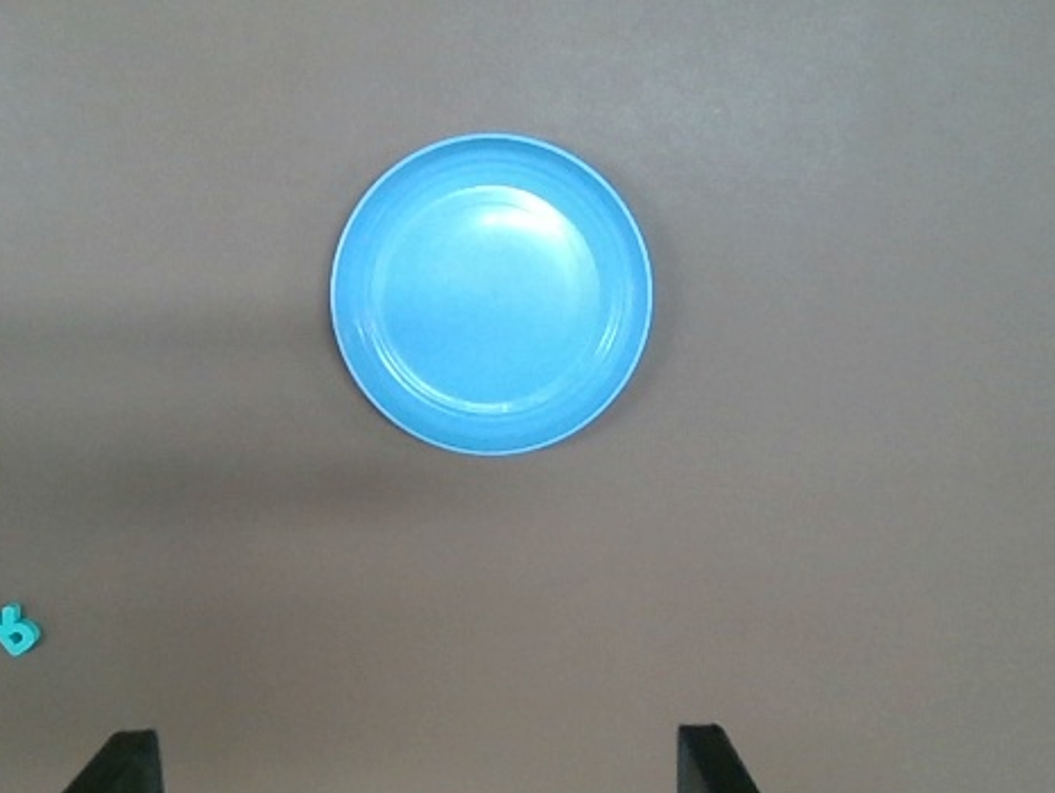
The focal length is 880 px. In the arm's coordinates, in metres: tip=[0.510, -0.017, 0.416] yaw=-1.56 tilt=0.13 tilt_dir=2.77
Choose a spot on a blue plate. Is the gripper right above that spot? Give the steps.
Blue plate: at (492, 270)
Spot straight below the gripper: (489, 359)
Gap right in the picture ≈ 0.003 m
Gap up in the picture ≈ 0.057 m
Picture right, in the arm's axes = (cos(yaw), sin(yaw)) = (cos(-1.56), sin(-1.56)) = (0.011, -1.000)
Picture up, in the arm's axes = (-sin(yaw), cos(yaw)) = (1.000, 0.011)
Move = gap right · picture right + gap up · picture up = 0.003 · (0.011, -1.000) + 0.057 · (1.000, 0.011) = (0.057, -0.002) m
Target = tip + move = (0.510, -0.017) + (0.057, -0.002) = (0.567, -0.019) m
Length of the move = √(0.057² + (-0.002)²) = 0.057 m
Lined up (within 0.02 m)? 0.057 ≥ 0.02, so no
